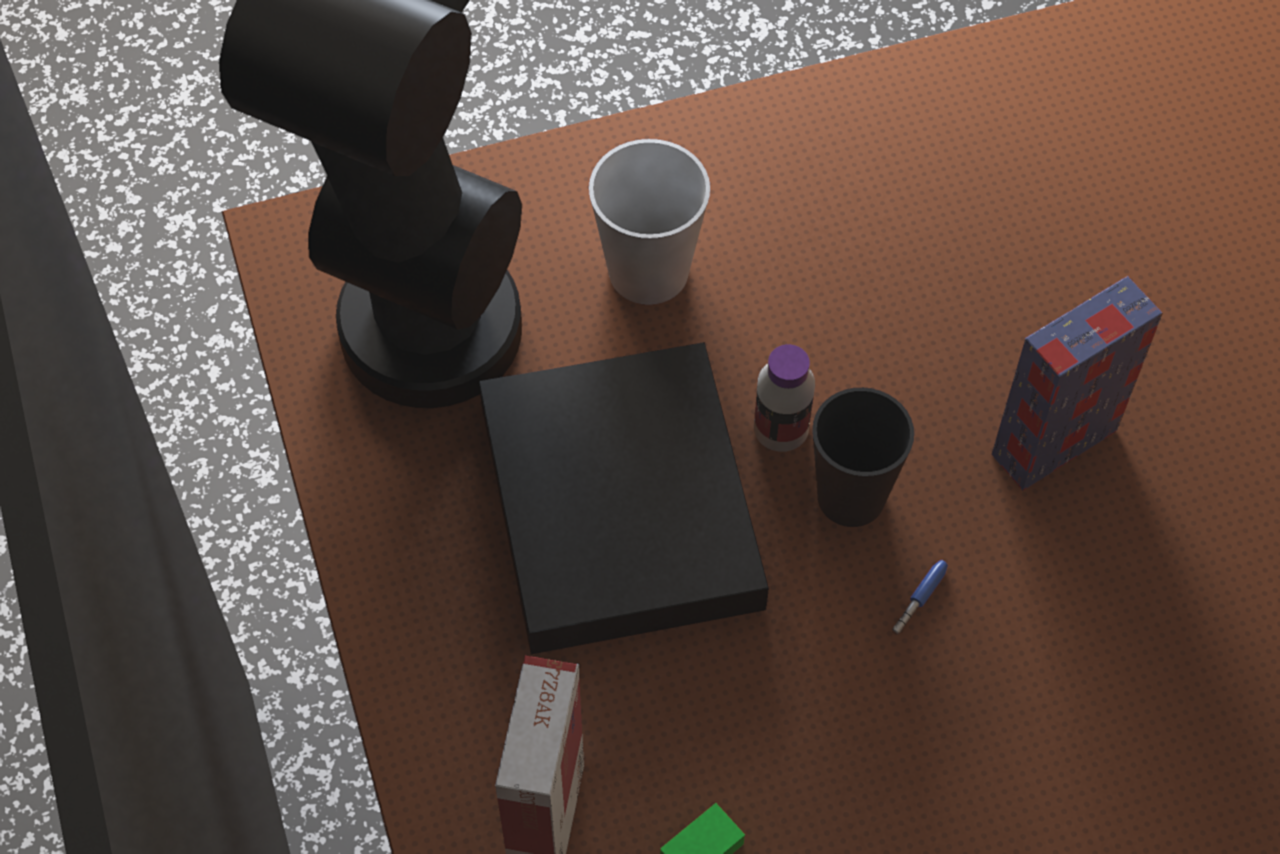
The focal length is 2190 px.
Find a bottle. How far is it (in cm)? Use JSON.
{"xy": [784, 399], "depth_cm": 161.1}
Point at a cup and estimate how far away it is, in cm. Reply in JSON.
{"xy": [859, 445], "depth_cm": 163.7}
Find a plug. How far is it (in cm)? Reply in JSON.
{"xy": [921, 594], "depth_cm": 160.3}
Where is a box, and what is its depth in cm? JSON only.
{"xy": [541, 759], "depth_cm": 136.0}
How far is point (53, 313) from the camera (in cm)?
140.5
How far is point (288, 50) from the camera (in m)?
1.324
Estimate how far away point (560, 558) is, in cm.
158.5
